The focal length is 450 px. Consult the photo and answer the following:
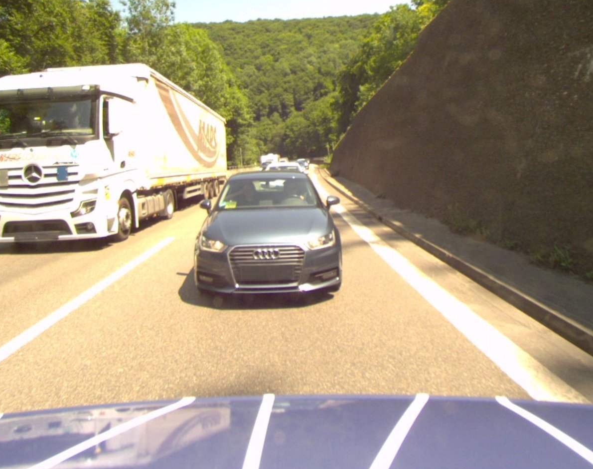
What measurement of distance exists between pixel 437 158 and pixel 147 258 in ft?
22.1

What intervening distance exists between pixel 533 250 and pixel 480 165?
2593 millimetres

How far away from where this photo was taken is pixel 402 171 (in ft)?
44.2

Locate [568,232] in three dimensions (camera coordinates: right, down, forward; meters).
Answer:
(3.10, -0.07, 5.49)

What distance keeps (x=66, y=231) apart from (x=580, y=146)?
8.18 m

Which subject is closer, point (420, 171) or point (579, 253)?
point (579, 253)

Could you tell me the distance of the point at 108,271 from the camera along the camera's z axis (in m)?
7.44

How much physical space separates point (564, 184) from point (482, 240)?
170 cm

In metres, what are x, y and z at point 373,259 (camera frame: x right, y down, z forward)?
(1.24, 0.36, 7.70)

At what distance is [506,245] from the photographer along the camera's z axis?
682 centimetres

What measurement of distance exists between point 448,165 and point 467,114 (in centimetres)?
116

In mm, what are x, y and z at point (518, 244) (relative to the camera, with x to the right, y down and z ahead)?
(2996, 86, 6469)

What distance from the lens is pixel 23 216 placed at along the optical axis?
807 cm

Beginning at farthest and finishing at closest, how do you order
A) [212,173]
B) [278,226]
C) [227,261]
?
1. [212,173]
2. [278,226]
3. [227,261]

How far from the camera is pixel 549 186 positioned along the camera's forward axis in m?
6.03

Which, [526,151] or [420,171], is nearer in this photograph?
[526,151]

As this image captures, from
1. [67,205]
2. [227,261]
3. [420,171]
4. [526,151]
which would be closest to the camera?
[227,261]

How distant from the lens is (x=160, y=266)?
300 inches

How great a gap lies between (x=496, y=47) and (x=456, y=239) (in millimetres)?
3816

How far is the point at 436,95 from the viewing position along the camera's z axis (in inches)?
454

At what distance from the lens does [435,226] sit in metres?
9.76

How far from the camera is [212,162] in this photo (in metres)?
19.5

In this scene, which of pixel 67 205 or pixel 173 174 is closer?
pixel 67 205
